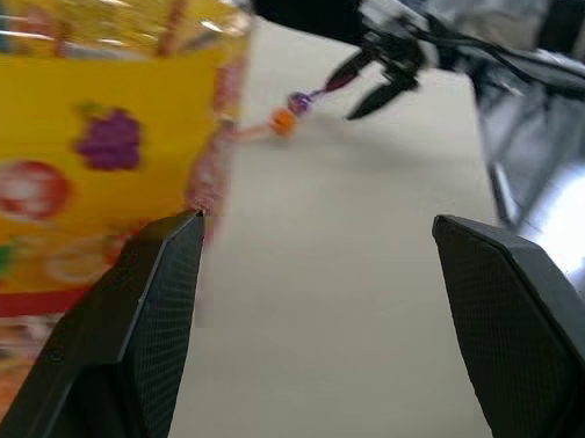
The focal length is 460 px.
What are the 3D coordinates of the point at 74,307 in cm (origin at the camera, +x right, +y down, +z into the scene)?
(-3.2, 1.3, 6.7)

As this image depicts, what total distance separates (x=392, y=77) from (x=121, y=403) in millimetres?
443

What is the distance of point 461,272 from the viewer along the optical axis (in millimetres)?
90

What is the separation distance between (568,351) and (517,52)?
0.421 meters

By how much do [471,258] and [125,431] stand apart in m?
0.064

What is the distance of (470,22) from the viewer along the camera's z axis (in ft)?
1.374

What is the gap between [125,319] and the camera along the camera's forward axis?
0.063 meters

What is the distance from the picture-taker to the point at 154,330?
0.223 feet

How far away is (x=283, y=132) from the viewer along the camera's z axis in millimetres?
458

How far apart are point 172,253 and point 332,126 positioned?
44.3 centimetres

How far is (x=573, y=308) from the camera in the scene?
6.4 cm

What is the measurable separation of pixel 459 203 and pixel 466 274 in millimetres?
371

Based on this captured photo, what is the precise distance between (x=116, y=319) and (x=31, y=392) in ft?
0.042

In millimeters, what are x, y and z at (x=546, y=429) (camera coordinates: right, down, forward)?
(35, 29, 64)

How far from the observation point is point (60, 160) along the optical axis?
0.107 meters

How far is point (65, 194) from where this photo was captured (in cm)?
11.1

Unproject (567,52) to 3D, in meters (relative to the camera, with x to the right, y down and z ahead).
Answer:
(0.237, -0.144, 0.388)

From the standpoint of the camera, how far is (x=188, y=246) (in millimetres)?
88
